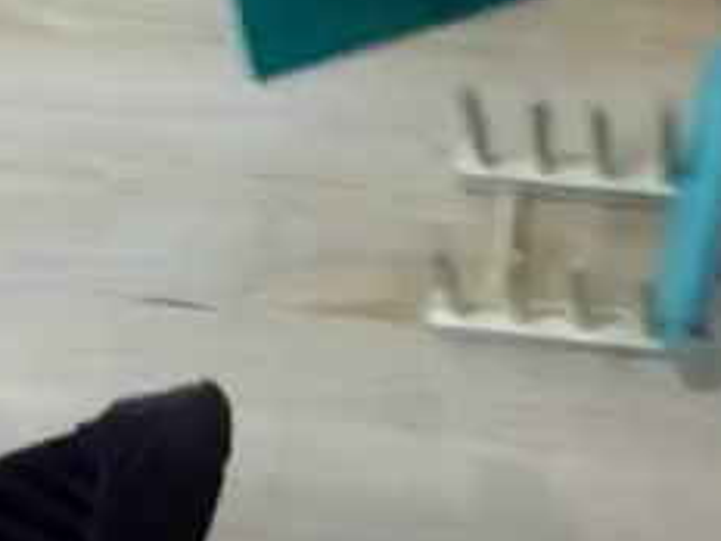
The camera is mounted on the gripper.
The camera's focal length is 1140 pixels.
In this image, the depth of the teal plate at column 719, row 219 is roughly 34.8 cm.
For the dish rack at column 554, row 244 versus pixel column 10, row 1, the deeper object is pixel column 10, row 1.
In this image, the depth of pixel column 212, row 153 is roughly 53.2 cm.
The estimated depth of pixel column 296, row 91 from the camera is 53.5 cm.
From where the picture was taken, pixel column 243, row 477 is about 46.5 cm away.
